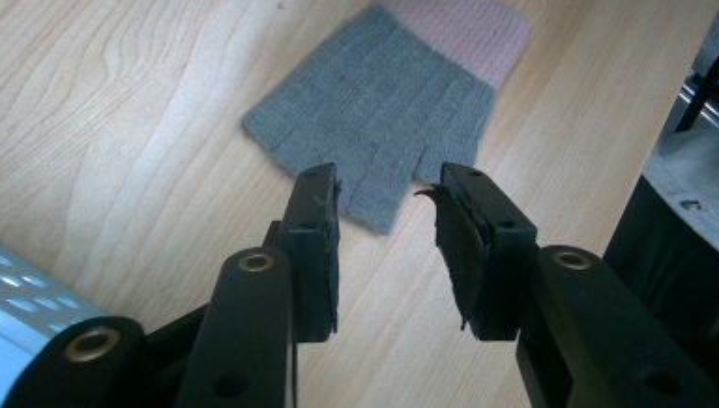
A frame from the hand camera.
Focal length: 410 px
> How much greater is the camera distance to point (330, 173) than to point (650, 384) (centimeters)?
6.0 cm.
> Say the depth of point (360, 270). Report lengths in centimeters.
20.6 cm.
> From where this photo was taken, how far away is point (601, 180) (centimeters)?
24.5 cm.
> How far does point (549, 139) lie from the point of view of this shot (centimeters)?
24.3 cm.
> How far does point (500, 141) lie from the point of view of this shot (centimeters)?
23.6 cm.
> Compute the depth of point (493, 109) in camera coordinates. Report lengths in centimeters.
23.9 cm.
